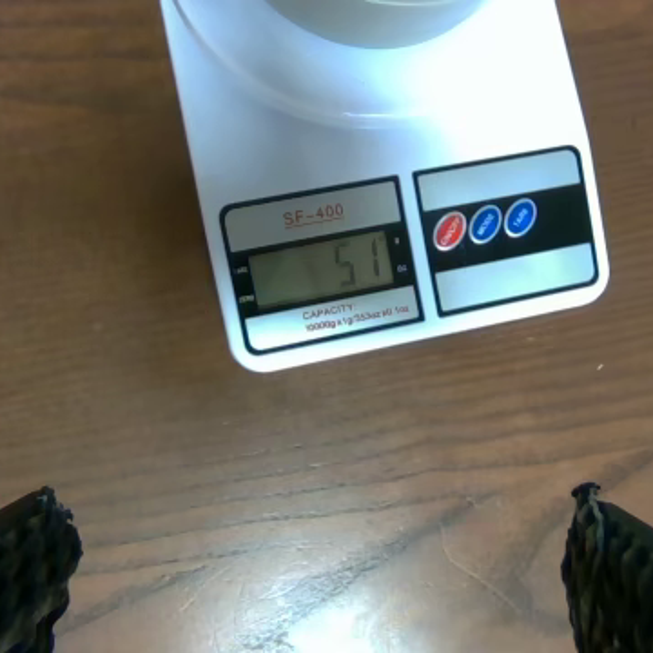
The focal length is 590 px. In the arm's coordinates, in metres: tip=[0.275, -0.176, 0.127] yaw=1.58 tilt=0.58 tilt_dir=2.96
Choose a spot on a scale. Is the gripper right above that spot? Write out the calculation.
Scale: at (390, 160)
Where the gripper would land: (281, 453)
Gap right in the picture ≈ 0.038 m
Gap up in the picture ≈ 0.109 m
Picture right, in the arm's axes = (cos(yaw), sin(yaw)) = (cos(1.58), sin(1.58)) = (-0.009, 1.000)
Picture up, in the arm's axes = (-sin(yaw), cos(yaw)) = (-1.000, -0.009)
Move = gap right × picture right + gap up × picture up = 0.038 × (-0.009, 1.000) + 0.109 × (-1.000, -0.009) = (-0.109, 0.037) m
Goal = tip + move = (0.275, -0.176) + (-0.109, 0.037) = (0.166, -0.139) m
Length of the move = √((-0.109)² + 0.037²) = 0.115 m
Lined up (within 0.02 m)? 0.115 ≥ 0.02, so no
